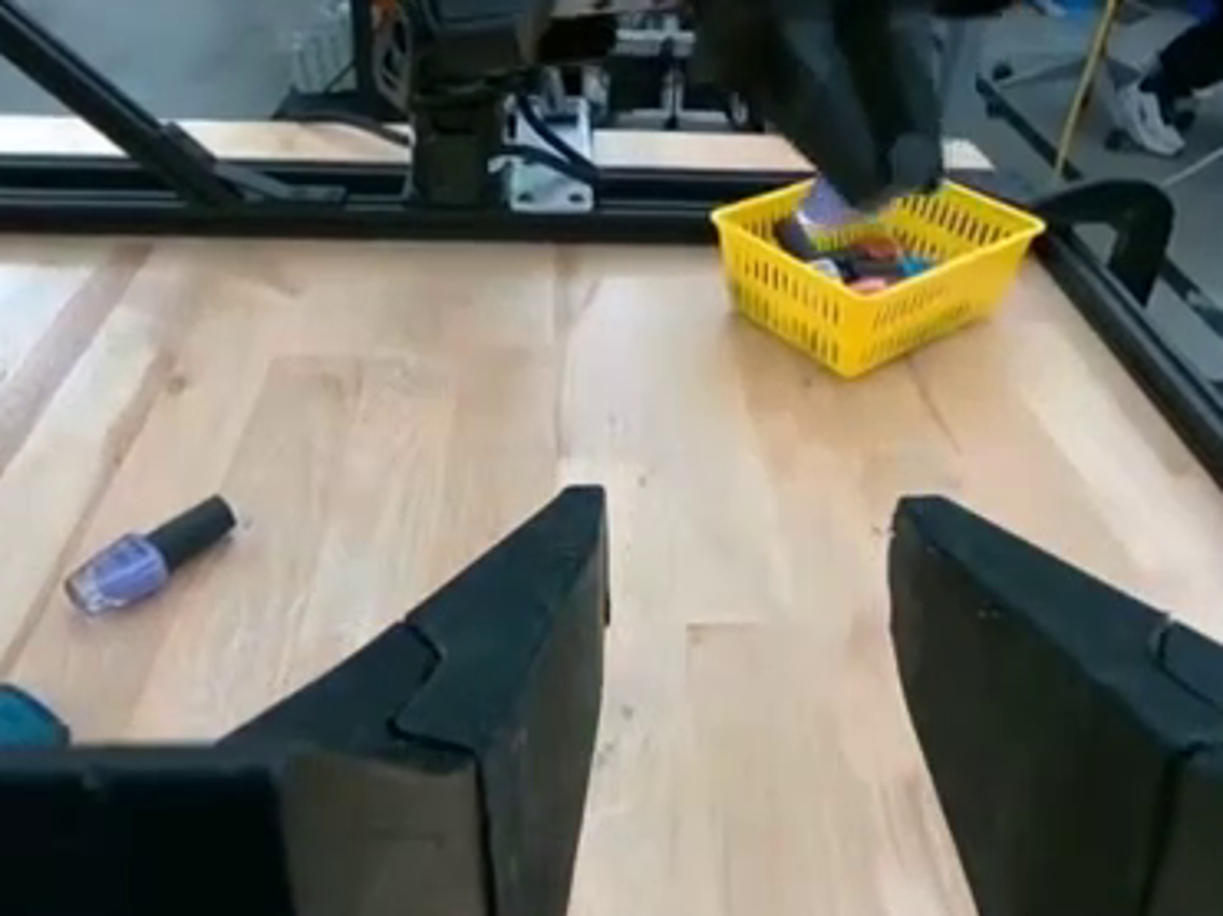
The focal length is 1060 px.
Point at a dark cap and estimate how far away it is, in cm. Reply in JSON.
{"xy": [189, 535], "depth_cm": 40.2}
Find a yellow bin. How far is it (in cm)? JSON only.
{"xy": [951, 225], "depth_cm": 62.0}
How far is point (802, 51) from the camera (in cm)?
32.2
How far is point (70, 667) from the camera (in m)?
0.362
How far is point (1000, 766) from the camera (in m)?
0.078
